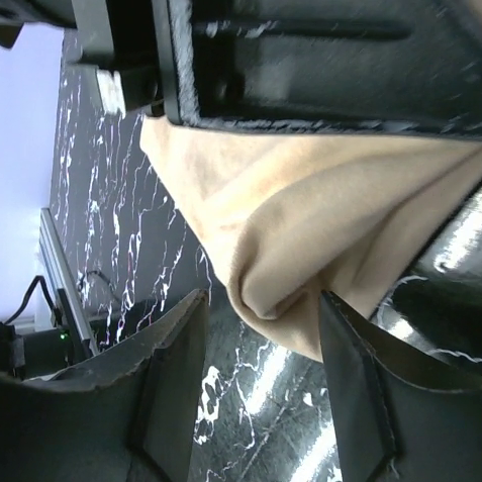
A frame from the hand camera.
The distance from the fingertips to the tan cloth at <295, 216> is 3cm.
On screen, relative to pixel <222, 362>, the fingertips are higher.
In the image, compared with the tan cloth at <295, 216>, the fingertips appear lower.
